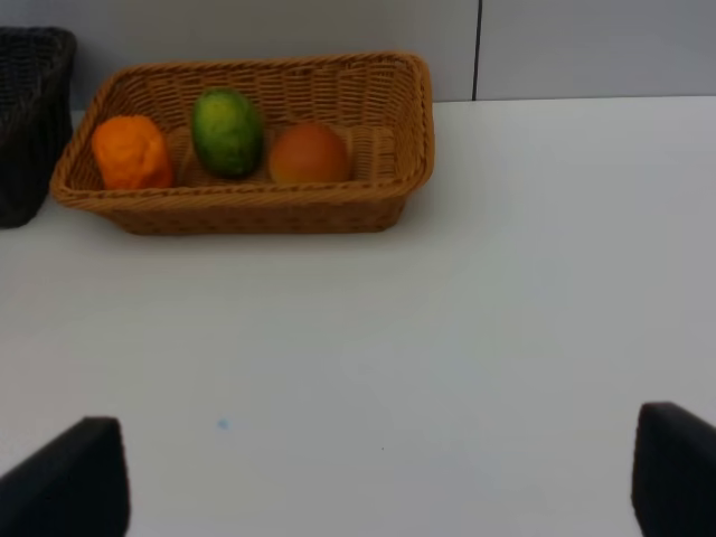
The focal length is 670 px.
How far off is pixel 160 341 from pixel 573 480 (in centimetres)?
29.0

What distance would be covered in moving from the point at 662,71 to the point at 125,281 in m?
0.512

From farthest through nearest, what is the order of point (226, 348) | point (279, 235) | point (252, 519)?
point (279, 235) > point (226, 348) > point (252, 519)

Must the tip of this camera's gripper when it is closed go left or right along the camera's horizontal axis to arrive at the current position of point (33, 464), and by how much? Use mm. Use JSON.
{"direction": "left", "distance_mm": 51}

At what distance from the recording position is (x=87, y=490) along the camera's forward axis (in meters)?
0.104

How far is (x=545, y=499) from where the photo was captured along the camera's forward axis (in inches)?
15.18

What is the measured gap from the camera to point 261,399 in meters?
0.446

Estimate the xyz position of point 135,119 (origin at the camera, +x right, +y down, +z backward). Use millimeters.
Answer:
(-175, -123, -540)

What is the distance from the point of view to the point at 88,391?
461mm

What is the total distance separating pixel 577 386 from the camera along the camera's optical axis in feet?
1.427

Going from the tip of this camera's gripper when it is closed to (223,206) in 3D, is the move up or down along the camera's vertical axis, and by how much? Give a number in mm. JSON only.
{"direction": "up", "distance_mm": 80}

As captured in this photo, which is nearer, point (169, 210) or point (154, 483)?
point (154, 483)

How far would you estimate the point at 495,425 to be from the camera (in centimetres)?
42.0

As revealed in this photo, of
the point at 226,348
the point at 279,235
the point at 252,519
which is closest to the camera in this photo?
the point at 252,519

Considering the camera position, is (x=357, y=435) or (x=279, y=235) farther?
(x=279, y=235)

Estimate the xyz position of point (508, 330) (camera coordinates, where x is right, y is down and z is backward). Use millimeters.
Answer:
(106, 39, -470)

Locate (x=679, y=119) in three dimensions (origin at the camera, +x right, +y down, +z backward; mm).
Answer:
(295, -141, -622)

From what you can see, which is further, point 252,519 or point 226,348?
point 226,348

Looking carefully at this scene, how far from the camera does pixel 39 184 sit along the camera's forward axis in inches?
23.16

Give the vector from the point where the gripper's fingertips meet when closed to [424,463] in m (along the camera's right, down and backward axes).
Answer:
(0.036, 0.083, -0.286)

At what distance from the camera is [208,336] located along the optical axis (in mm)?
487

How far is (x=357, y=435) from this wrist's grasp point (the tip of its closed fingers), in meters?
0.311

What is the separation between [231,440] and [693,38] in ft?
1.711

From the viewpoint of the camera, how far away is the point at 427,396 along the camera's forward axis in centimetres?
43.8

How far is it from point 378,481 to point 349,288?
15.7cm

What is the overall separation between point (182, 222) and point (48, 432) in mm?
184

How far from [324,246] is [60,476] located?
0.449 m
